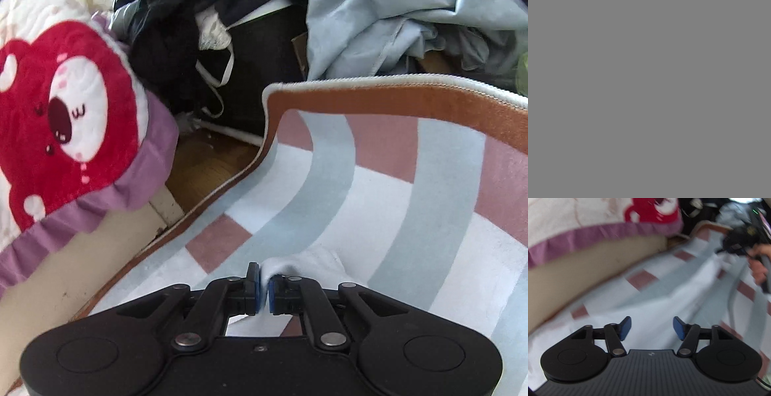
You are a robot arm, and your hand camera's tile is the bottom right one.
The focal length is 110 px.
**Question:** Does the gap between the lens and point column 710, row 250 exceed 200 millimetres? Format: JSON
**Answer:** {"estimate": true}

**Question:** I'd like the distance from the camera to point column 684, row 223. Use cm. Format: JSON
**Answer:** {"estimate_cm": 45.7}

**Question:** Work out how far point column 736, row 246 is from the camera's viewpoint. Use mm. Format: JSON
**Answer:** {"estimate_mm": 178}

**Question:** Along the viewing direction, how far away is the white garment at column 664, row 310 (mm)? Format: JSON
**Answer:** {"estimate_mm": 240}

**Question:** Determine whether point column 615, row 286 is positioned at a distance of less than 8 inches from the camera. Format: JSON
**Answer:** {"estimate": false}

